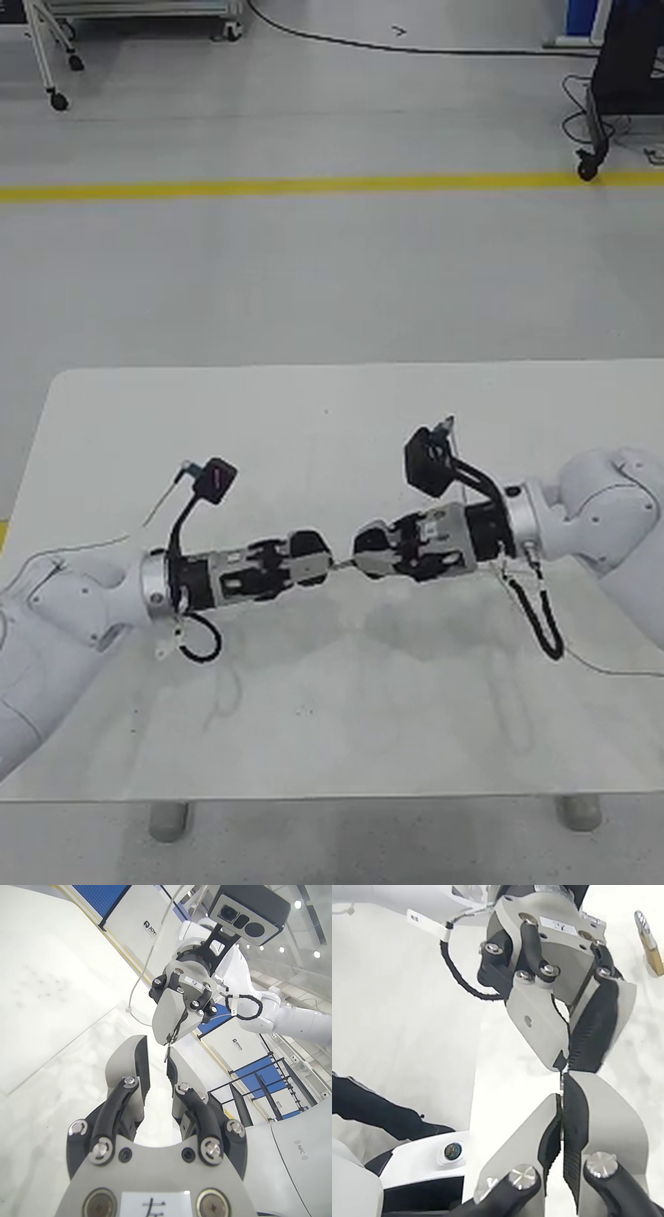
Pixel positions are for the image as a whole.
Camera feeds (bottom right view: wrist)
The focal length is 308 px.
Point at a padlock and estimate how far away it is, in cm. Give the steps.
Position in the image: (650, 955)
Opposite edges: (638, 910), (660, 976)
Apparent size = sqrt((660 - 638)^2 + (976 - 910)^2) = 70 px
Physical size: about 7.1 cm
Depth = focal length * physical size / apparent size = 308 * 7.1 / 70 = 31.2 cm
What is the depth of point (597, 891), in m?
0.448
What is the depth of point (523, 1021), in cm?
15.3
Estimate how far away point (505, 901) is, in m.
0.178
